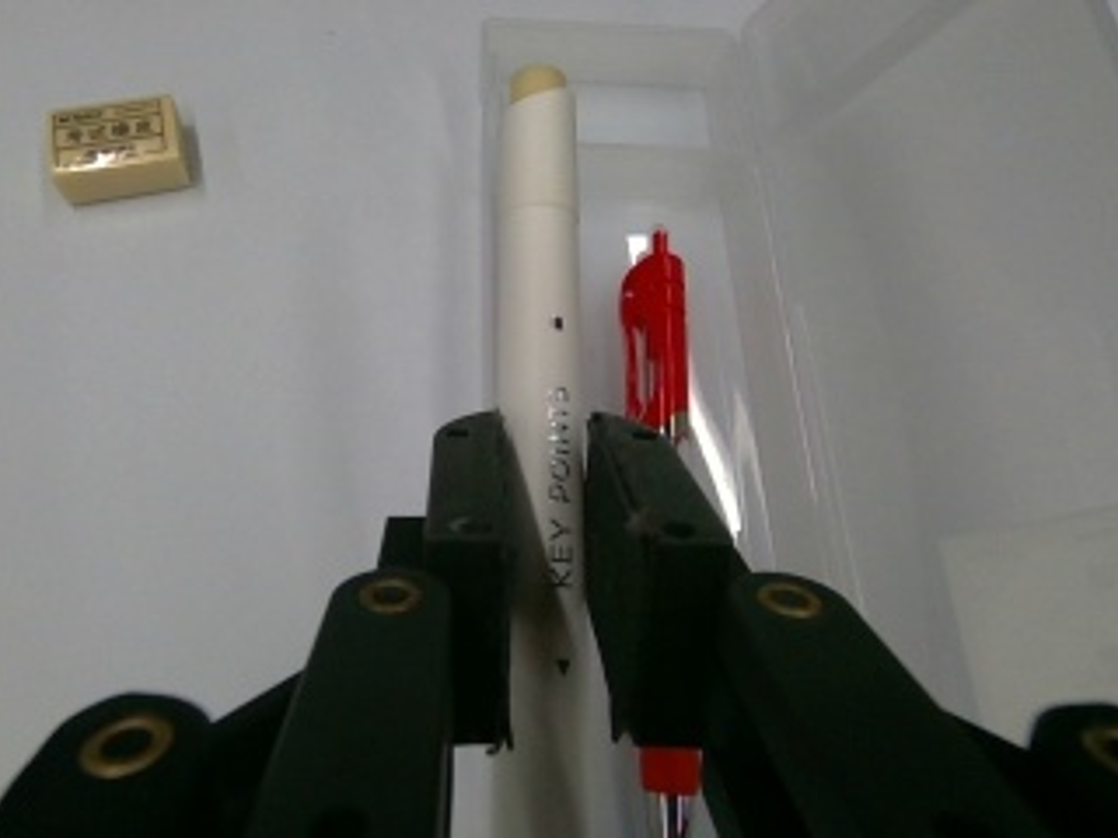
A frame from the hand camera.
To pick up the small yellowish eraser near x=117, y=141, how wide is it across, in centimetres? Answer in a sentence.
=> For the small yellowish eraser near x=117, y=141, the width is 3.2 centimetres.
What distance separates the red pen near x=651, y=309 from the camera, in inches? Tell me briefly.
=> The red pen near x=651, y=309 sits 7.4 inches from the camera.
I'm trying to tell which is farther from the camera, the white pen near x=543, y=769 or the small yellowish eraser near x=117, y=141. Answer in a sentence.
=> Of the white pen near x=543, y=769 and the small yellowish eraser near x=117, y=141, the more remote from the camera is the small yellowish eraser.
